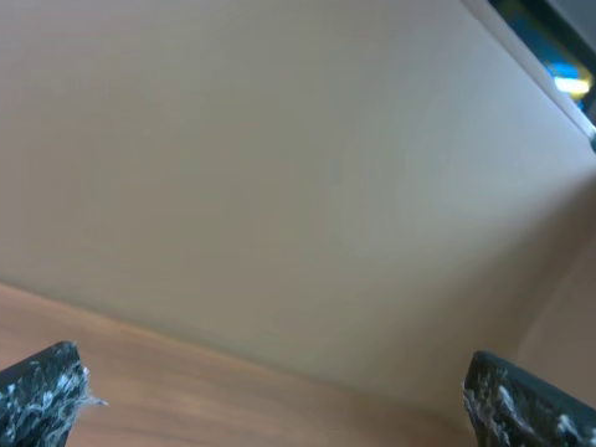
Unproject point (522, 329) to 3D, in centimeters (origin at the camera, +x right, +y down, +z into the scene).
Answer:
(55.7, 26.5, 102.1)

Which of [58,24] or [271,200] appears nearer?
[58,24]

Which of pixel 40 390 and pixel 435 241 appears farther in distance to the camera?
pixel 435 241

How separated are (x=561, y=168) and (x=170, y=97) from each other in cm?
83.9

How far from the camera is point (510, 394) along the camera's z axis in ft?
0.26

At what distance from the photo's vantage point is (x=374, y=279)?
801 millimetres

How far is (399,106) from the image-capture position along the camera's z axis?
27.92 inches

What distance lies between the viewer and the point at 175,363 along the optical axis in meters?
0.60

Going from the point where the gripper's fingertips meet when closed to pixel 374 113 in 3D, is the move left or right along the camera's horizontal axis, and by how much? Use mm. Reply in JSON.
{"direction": "right", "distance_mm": 135}

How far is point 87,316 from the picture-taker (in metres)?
0.58

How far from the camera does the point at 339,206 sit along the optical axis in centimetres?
72.4

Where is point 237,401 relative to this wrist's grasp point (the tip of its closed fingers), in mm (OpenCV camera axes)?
(-85, 231, 497)

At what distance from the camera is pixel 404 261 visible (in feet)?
2.68

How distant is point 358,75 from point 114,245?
47.1 cm

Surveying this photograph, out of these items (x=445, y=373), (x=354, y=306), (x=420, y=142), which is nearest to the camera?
(x=420, y=142)

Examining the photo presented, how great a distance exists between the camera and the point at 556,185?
918mm

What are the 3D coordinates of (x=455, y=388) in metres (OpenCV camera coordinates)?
(0.381, 0.400, 0.990)

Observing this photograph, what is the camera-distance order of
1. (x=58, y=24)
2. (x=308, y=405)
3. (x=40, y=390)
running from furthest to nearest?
(x=308, y=405) → (x=58, y=24) → (x=40, y=390)

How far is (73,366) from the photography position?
0.09 metres

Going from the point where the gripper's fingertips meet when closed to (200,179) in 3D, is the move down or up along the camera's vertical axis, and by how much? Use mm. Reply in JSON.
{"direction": "up", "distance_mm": 102}

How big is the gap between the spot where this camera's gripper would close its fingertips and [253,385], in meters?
0.62

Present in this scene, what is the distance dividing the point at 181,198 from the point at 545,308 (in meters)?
0.93

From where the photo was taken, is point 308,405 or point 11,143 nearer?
point 11,143

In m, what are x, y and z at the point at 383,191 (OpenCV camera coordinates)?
(0.155, -0.058, 0.749)

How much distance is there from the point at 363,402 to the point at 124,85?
73.0 centimetres

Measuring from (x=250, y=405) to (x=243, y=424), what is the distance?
50mm

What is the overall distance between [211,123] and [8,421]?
56.7 centimetres
